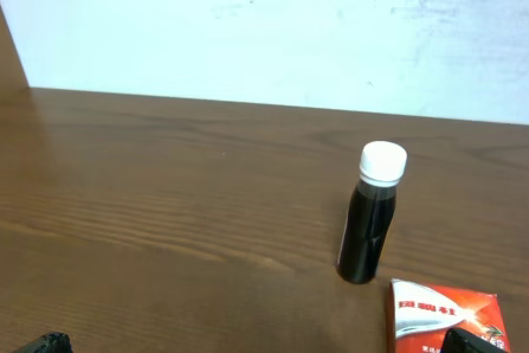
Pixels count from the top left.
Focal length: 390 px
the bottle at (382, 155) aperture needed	3.1 cm
